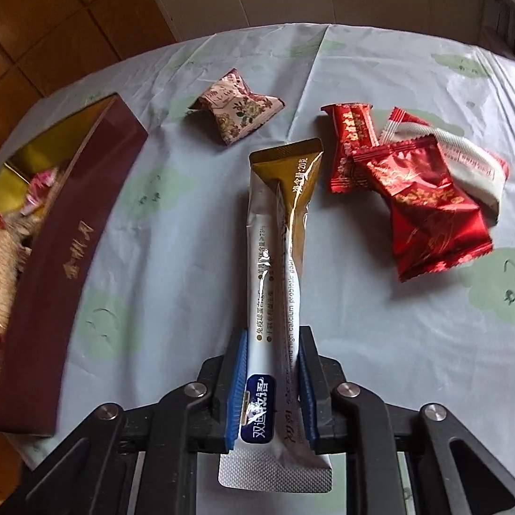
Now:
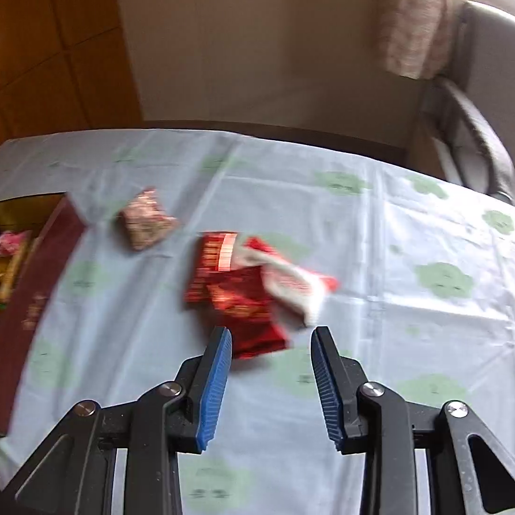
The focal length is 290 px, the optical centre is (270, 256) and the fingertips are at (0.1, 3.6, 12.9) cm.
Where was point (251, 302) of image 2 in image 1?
[431, 185]
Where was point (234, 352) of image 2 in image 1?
[415, 265]
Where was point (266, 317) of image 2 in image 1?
[461, 204]
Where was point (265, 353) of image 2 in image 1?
[466, 259]
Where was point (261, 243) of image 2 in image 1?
[412, 116]
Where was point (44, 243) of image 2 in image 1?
[86, 161]
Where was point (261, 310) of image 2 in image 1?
[452, 195]
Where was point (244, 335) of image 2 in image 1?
[433, 233]
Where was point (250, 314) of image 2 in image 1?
[437, 200]
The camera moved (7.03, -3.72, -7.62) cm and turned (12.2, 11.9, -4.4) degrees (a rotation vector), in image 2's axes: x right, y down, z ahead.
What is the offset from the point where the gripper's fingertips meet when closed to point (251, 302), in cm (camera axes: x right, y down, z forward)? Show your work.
Match in image 1: (431, 185)
Lens distortion: too large to triangulate
Depth: about 22.1 cm
Right of the camera = (x - centre x) * depth / focal length = (251 - 270) * 22.1 / 290 = -1.4 cm
Down from the camera = (y - centre y) * depth / focal length = (302 - 256) * 22.1 / 290 = 3.5 cm
Offset = (right, down, depth) - fingertips = (-1.4, 3.5, 22.1) - (0.1, 3.6, 12.9) = (-1.5, -0.1, 9.2) cm
Between the fingers? no
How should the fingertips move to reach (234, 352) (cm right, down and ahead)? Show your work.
Match in image 1: (415, 265)
Lens distortion: too large to triangulate
Depth: about 20.6 cm
Right of the camera: about -2.7 cm
Down from the camera: about 7.1 cm
Offset = (right, down, depth) - fingertips = (-2.7, 7.1, 20.6) - (0.1, 3.6, 12.9) = (-2.8, 3.5, 7.7) cm
Between the fingers? no
